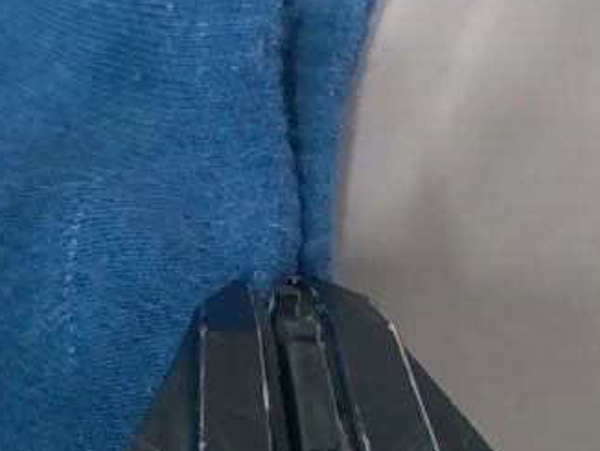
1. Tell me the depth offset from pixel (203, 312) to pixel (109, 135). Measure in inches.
1.0 inches
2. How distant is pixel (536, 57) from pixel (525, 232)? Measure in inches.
1.0 inches
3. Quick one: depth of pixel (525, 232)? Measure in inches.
4.1 inches
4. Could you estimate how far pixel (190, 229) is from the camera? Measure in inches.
4.0 inches
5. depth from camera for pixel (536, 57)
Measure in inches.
4.2 inches
